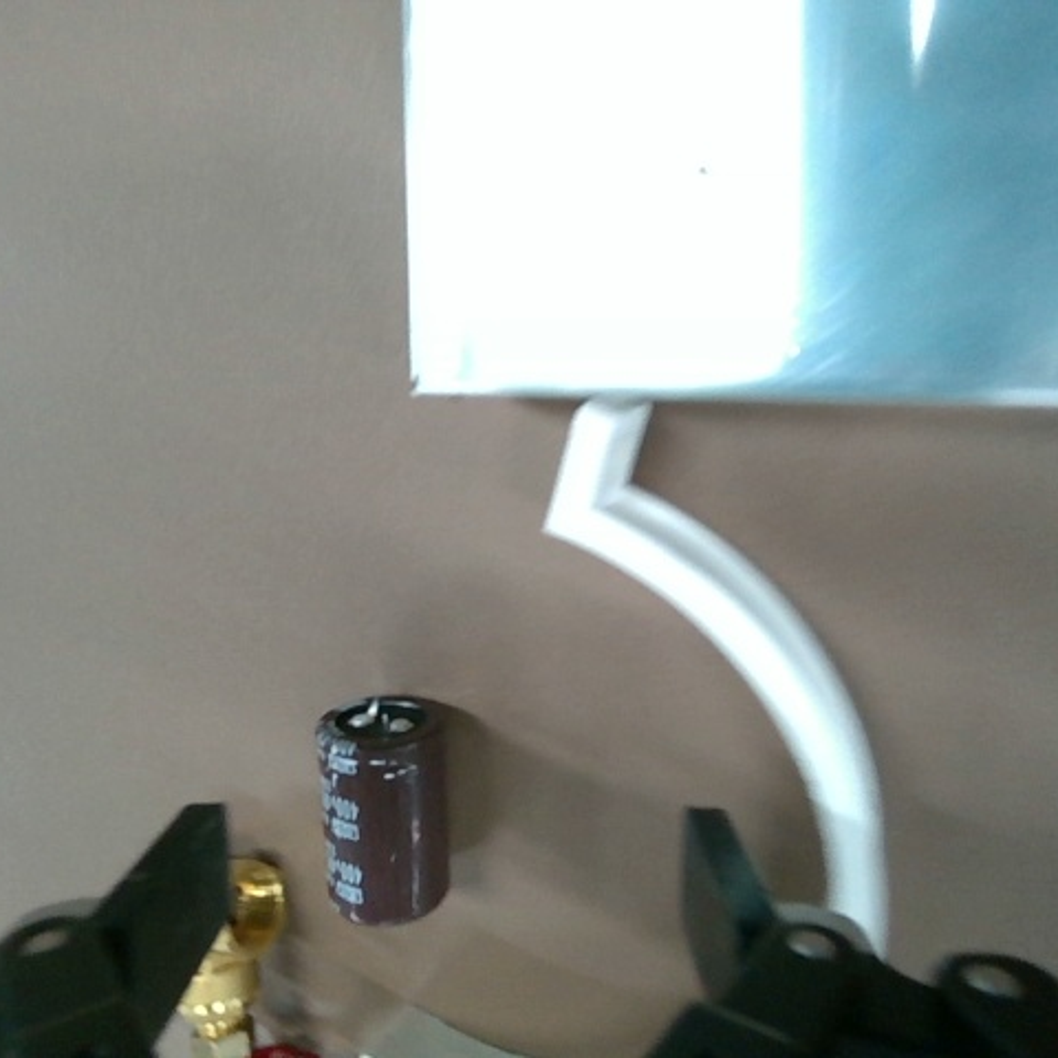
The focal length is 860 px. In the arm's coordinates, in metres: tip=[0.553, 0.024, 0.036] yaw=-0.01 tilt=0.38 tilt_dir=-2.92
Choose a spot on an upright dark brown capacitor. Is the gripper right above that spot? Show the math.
Upright dark brown capacitor: at (384, 810)
Where the gripper would land: (527, 772)
Offset right in the picture ≈ -0.021 m
Offset up in the picture ≈ 0.002 m
Picture right, in the arm's axes = (cos(yaw), sin(yaw)) = (cos(-0.01), sin(-0.01)) = (1.000, -0.010)
Picture up, in the arm's axes = (-sin(yaw), cos(yaw)) = (0.010, 1.000)
Move = offset right * picture right + offset up * picture up = -0.021 * (1.000, -0.010) + 0.002 * (0.010, 1.000) = (-0.021, 0.002) m
Target = tip + move = (0.553, 0.024) + (-0.021, 0.002) = (0.532, 0.026) m
Distance to move = sqrt((-0.021)^2 + 0.002^2) = 0.021 m
Lined up (within 0.02 m)? 0.021 >= 0.02, so no
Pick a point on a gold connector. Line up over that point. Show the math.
Gold connector: at (239, 970)
Where the gripper would land: (527, 772)
Offset right in the picture ≈ -0.077 m
Offset up in the picture ≈ -0.062 m
Picture right, in the arm's axes = (cos(yaw), sin(yaw)) = (cos(-0.01), sin(-0.01)) = (1.000, -0.010)
Picture up, in the arm's axes = (-sin(yaw), cos(yaw)) = (0.010, 1.000)
Move = offset right * picture right + offset up * picture up = -0.077 * (1.000, -0.010) + (-0.062) * (0.010, 1.000) = (-0.078, -0.061) m
Target = tip + move = (0.553, 0.024) + (-0.078, -0.061) = (0.475, -0.037) m
Distance to move = sqrt((-0.078)^2 + (-0.061)^2) = 0.099 m
Lined up already (within 0.02 m)? 0.099 >= 0.02, so no
